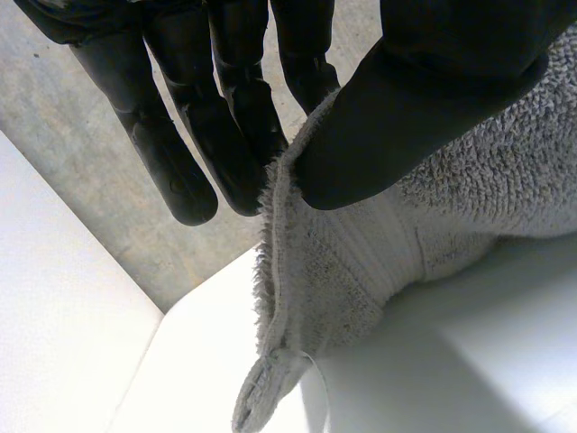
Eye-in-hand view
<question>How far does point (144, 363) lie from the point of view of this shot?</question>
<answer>51.5 cm</answer>
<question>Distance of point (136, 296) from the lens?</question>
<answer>63.1 cm</answer>
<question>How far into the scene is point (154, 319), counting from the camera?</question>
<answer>63.2 cm</answer>
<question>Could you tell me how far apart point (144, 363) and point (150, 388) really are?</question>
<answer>9.2 cm</answer>
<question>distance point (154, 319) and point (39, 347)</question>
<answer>23.5 cm</answer>
